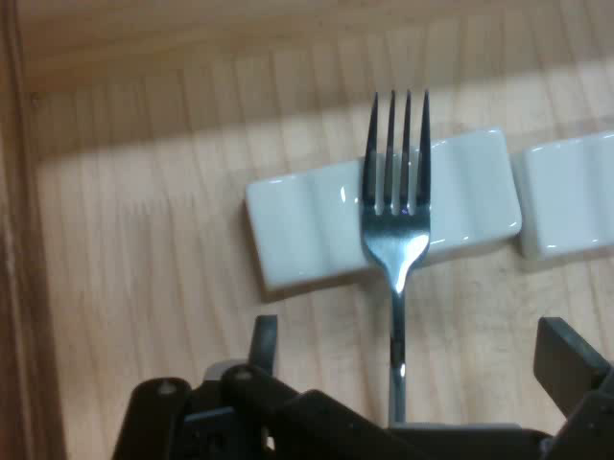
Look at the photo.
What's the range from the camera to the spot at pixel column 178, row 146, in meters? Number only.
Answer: 0.259
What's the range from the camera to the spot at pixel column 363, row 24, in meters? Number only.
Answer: 0.259
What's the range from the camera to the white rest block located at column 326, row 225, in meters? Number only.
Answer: 0.231
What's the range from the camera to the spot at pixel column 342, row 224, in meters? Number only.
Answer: 0.230
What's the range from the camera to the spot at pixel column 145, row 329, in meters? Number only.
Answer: 0.247
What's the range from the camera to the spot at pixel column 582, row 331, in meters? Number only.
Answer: 0.238
